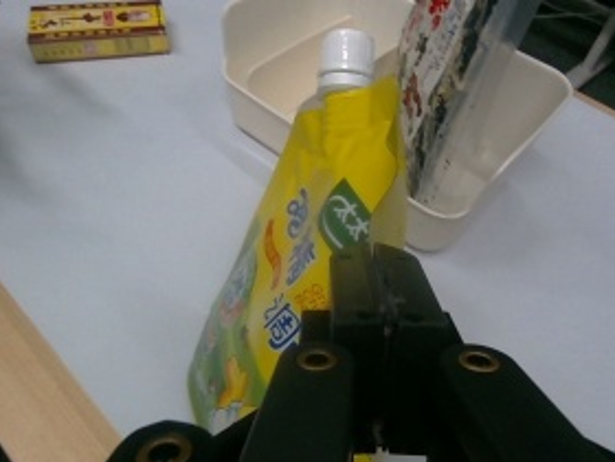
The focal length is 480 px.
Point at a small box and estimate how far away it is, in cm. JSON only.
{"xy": [108, 29], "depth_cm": 43.8}
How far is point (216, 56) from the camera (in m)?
0.467
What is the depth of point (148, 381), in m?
0.276
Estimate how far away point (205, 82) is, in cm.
44.2
